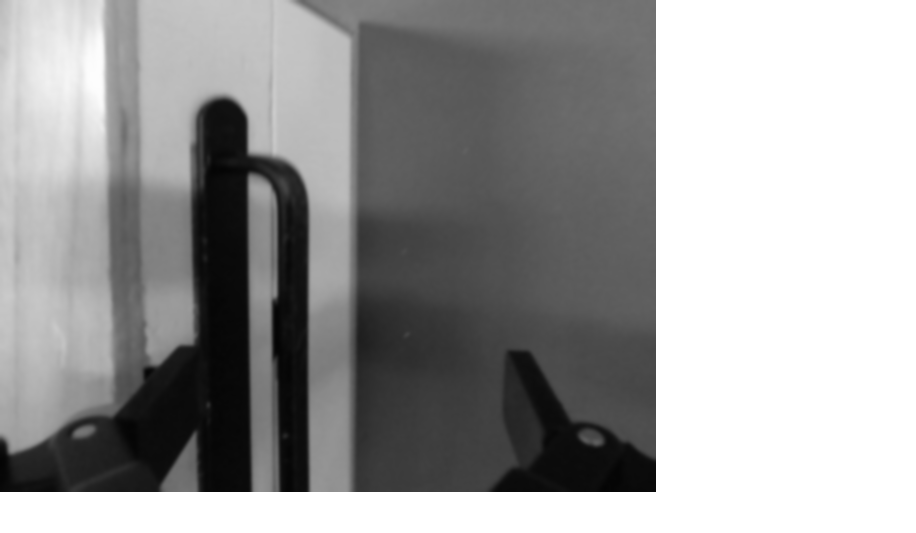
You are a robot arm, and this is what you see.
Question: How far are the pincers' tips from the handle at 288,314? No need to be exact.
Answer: 3 cm

